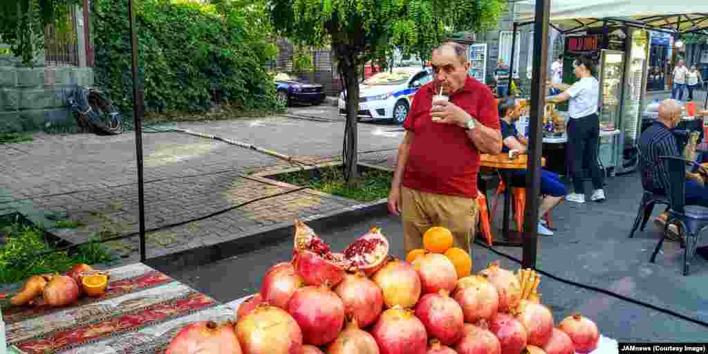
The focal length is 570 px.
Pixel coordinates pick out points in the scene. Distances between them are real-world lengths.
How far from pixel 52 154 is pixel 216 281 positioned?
721 centimetres

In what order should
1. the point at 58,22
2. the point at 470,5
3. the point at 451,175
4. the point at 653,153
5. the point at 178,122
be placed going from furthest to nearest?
1. the point at 178,122
2. the point at 470,5
3. the point at 653,153
4. the point at 58,22
5. the point at 451,175

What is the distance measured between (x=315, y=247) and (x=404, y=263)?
1.15 ft

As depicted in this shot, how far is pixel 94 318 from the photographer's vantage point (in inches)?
96.6

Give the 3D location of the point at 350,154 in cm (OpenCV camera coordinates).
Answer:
(-5, -34, 858)

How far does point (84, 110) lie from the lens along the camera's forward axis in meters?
13.5

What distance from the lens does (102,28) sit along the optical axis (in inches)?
603

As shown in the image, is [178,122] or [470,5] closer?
[470,5]

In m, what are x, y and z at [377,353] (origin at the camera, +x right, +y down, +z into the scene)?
(0.08, 0.59, 1.90)

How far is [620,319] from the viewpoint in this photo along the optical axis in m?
4.62

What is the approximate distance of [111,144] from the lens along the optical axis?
12.4 m

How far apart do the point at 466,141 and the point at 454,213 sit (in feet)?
1.53

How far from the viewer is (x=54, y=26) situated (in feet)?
14.7

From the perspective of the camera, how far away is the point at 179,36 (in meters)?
17.4

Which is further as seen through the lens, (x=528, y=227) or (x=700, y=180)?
(x=700, y=180)

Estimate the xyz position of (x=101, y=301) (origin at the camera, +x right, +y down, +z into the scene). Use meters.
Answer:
(-1.16, 0.57, 2.63)

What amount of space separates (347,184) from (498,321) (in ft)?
21.3

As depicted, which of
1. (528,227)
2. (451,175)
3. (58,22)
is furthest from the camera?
(58,22)

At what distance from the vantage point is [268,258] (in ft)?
19.8

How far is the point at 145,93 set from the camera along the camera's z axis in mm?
16406

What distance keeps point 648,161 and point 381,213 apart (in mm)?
3294

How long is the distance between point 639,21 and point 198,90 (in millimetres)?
12308

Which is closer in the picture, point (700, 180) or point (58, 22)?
point (58, 22)
